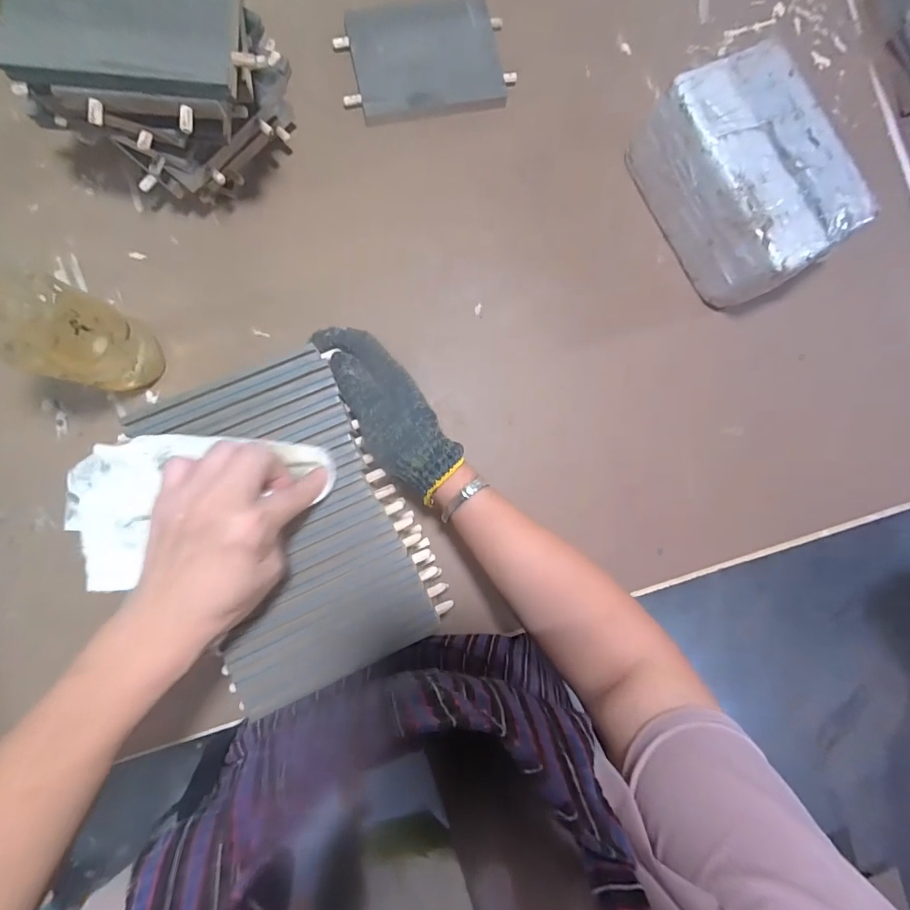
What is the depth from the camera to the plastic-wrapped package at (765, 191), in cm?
45.2
